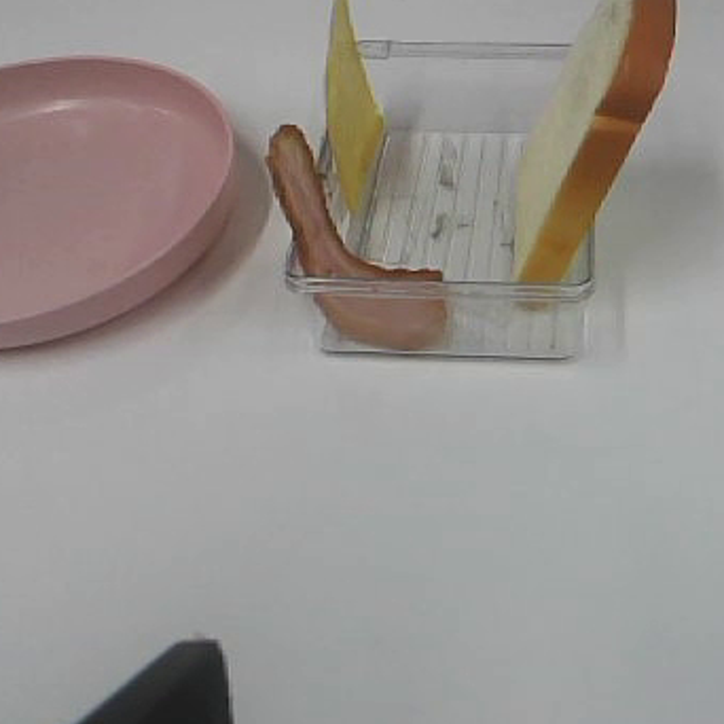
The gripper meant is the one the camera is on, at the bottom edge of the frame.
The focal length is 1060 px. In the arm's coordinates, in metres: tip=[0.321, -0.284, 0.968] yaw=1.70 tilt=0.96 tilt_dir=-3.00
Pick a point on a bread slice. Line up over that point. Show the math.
Bread slice: pixel (617, 66)
Where the gripper would land: below the image
Gap right in the image ~ 0.045 m
Gap up in the image ~ 0.305 m
Image right, in the arm's axes = (cos(yaw), sin(yaw)) = (cos(1.70), sin(1.70)) = (-0.129, 0.992)
Image up, in the arm's axes = (-sin(yaw), cos(yaw)) = (-0.992, -0.129)
Move = gap right * image right + gap up * image up = 0.045 * (-0.129, 0.992) + 0.305 * (-0.992, -0.129) = (-0.308, 0.005) m
Goal = tip + move = (0.321, -0.284) + (-0.308, 0.005) = (0.013, -0.279) m
Distance to move = sqrt((-0.308)**2 + 0.005**2) = 0.308 m
Already lined up (within 0.02 m)? 0.308 >= 0.02, so no
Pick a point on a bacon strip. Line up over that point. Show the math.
Bacon strip: pixel (405, 324)
Where the gripper would land: below the image
Gap right in the image ~ -0.043 m
Gap up in the image ~ 0.256 m
Image right, in the arm's axes = (cos(yaw), sin(yaw)) = (cos(1.70), sin(1.70)) = (-0.129, 0.992)
Image up, in the arm's axes = (-sin(yaw), cos(yaw)) = (-0.992, -0.129)
Move = gap right * image right + gap up * image up = -0.043 * (-0.129, 0.992) + 0.256 * (-0.992, -0.129) = (-0.248, -0.076) m
Goal = tip + move = (0.321, -0.284) + (-0.248, -0.076) = (0.073, -0.360) m
Distance to move = sqrt((-0.248)**2 + (-0.076)**2) = 0.259 m
Already lined up (within 0.02 m)? 0.259 >= 0.02, so no
